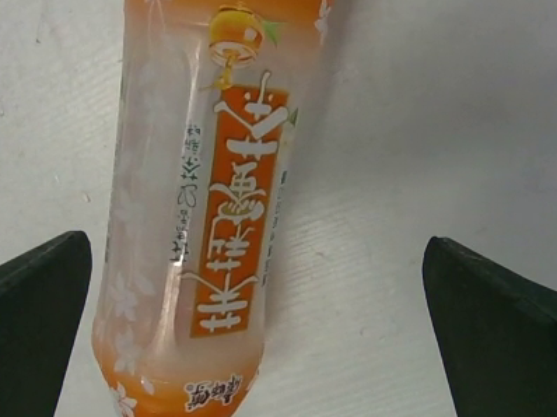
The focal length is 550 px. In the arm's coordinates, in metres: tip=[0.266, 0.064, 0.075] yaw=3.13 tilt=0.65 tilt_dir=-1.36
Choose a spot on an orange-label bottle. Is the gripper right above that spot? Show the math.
Orange-label bottle: pixel (214, 193)
Going straight down, the gripper lands at: (270, 219)
Gap right in the picture ≈ -0.015 m
Gap up in the picture ≈ 0.010 m
Picture right, in the arm's axes = (cos(yaw), sin(yaw)) = (cos(3.13), sin(3.13)) = (-1.000, 0.012)
Picture up, in the arm's axes = (-sin(yaw), cos(yaw)) = (-0.012, -1.000)
Move = gap right × picture right + gap up × picture up = -0.015 × (-1.000, 0.012) + 0.010 × (-0.012, -1.000) = (0.015, -0.010) m
New position = tip + move = (0.266, 0.064) + (0.015, -0.010) = (0.281, 0.054) m
Distance to move = √(0.015² + (-0.010)²) = 0.018 m
Lined up (within 0.02 m)? 0.018 < 0.02, so yes
